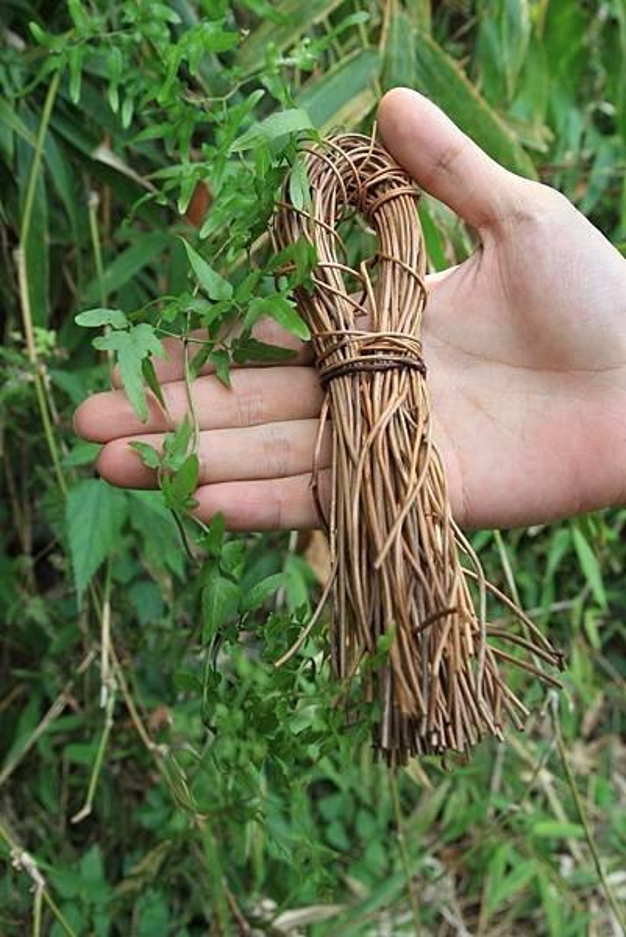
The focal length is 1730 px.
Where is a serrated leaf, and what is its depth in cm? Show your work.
Location: (92, 527)
Edges: (78, 598), (100, 480)
Size in pixels = √((100 - 78)² + (598 - 480)²) = 120 px
Actual size ≈ 4.8 cm
Distance from the camera = focal length × actual size / size in pixels = 1730 × 4.8 / 120 = 69.2 cm
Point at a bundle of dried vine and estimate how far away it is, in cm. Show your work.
Location: (395, 477)
Edges: (330, 139), (442, 753)
Size in pixels = √((442 - 330)² + (753 - 139)²) = 624 px
Actual size ≈ 20.3 cm
Distance from the camera = focal length × actual size / size in pixels = 1730 × 20.3 / 624 = 56.3 cm
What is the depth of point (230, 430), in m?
0.612
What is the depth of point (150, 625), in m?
0.811
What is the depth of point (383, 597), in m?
0.552
